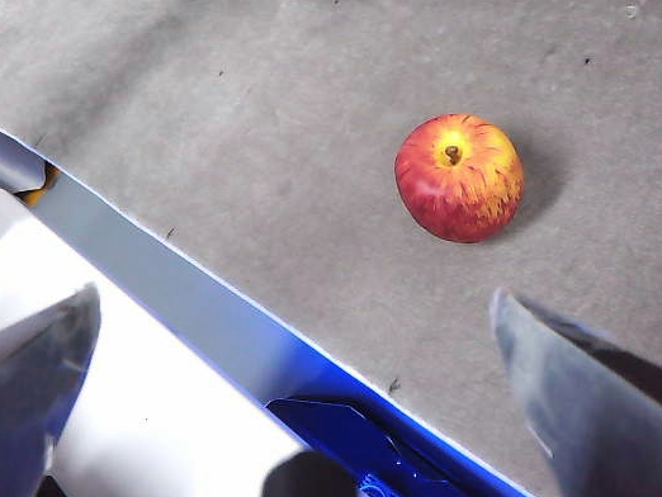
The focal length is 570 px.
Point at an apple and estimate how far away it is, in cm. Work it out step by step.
Position in the image: (458, 166)
Endpoints: (431, 119), (489, 236)
Apparent size = √((489 - 431)² + (236 - 119)²) = 131 px
Actual size ≈ 7.5 cm
Depth = focal length × actual size / apparent size = 570 × 7.5 / 131 = 32.6 cm
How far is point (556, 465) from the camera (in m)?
0.11
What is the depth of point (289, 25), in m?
0.52
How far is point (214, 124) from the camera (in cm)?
49.8
